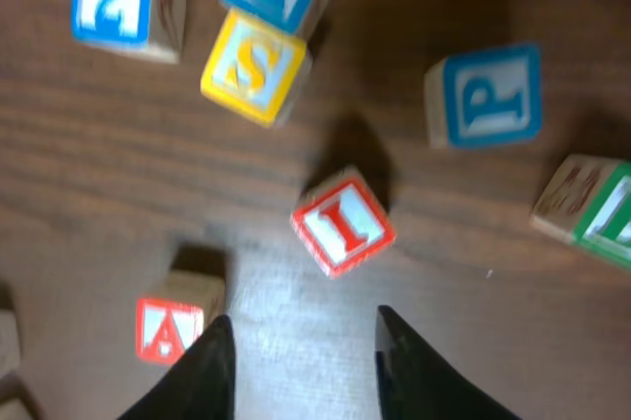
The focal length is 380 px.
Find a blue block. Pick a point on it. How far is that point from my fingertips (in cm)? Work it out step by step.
Where the fingertips would meet: pixel (293, 347), depth ≈ 9.5 cm
Blue block: pixel (109, 20), depth ≈ 13.4 cm
Ahead = object depth − fingertip depth = 13.4 − 9.5 = 3.9 cm
Right of the fingertips ≈ -6.6 cm
Down from the fingertips ≈ -10.2 cm
Straight-line distance = √(ahead² + right² + down²) = √(3.9² + (-6.6)² + (-10.2)²) = 12.8 cm
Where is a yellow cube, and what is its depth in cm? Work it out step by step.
Pixel: (258, 67)
Edges: (236, 111), (274, 28)
Span in the image = √((274 − 236)² + (111 − 28)²) = 91 px
Physical span ≈ 3.1 cm
Depth = focal length × physical span / span in the image = 380 × 3.1 / 91 = 12.9 cm
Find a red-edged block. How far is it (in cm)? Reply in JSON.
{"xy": [170, 319], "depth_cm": 15.7}
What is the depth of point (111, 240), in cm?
18.6
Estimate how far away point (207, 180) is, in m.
0.17
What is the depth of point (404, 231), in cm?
16.8
